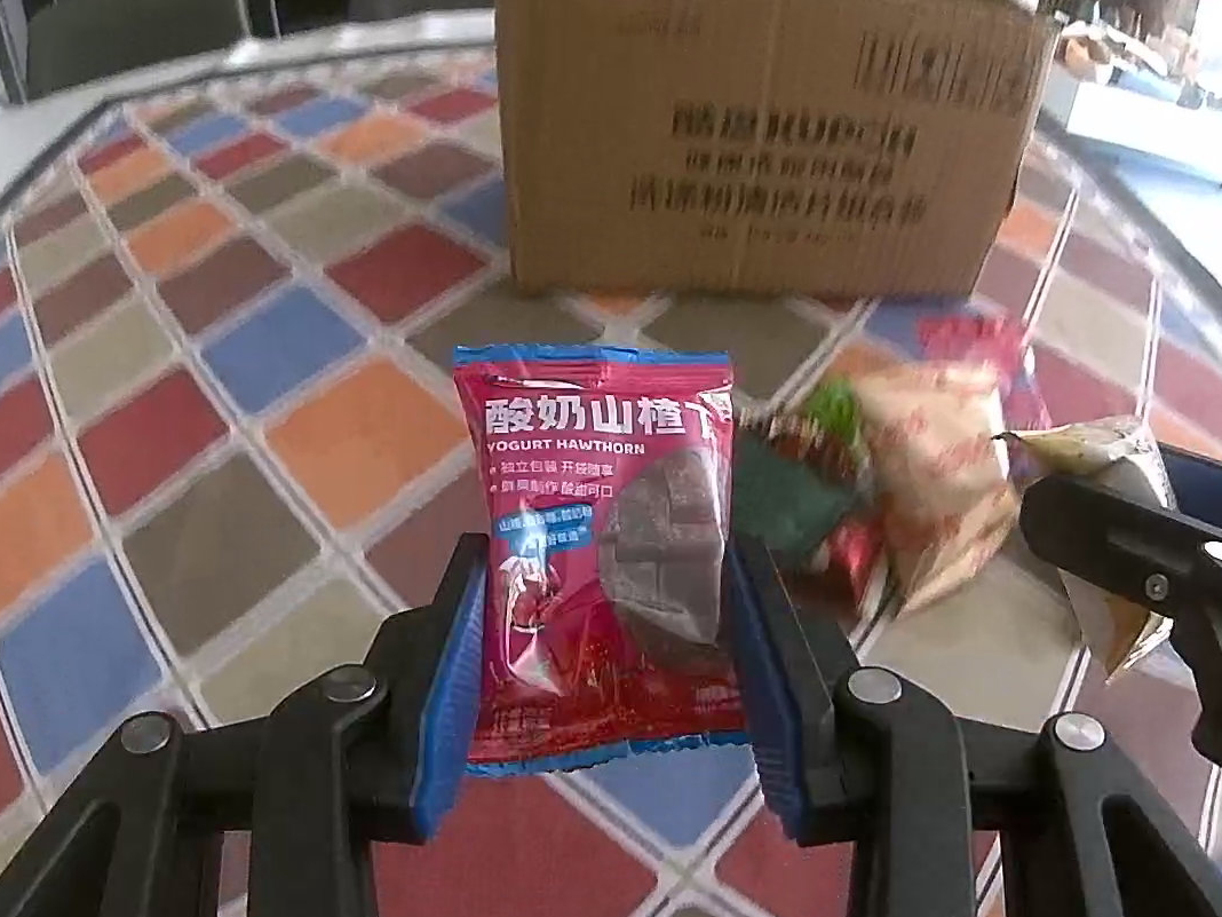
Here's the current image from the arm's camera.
### If a slot were just wide enough for the cardboard box seen at (722, 111) to pass through, could the red candy packet seen at (602, 447) pass through it too?
Yes.

### Which of the red candy packet seen at (602, 447) or the cardboard box seen at (722, 111) would throw a shadow covering less area if both stood equally far from a single light?
The red candy packet.

